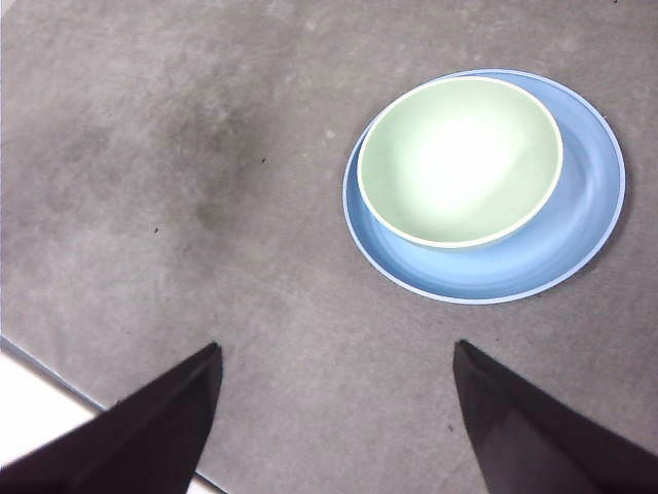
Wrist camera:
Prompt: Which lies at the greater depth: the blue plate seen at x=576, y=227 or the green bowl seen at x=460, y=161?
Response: Seen from the camera, of the blue plate seen at x=576, y=227 and the green bowl seen at x=460, y=161 the further one is the green bowl.

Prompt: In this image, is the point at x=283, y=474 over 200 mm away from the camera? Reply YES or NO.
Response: YES

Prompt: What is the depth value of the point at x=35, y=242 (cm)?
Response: Relative to the camera, the point at x=35, y=242 sits at a depth of 48.1 cm.

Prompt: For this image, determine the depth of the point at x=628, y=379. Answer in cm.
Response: From where the picture was taken, the point at x=628, y=379 is about 29.0 cm away.

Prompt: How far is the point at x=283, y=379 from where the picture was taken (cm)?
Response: The depth of the point at x=283, y=379 is 35.1 cm.

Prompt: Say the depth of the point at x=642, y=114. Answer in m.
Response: Along the camera's viewing axis, the point at x=642, y=114 is 0.359 m out.

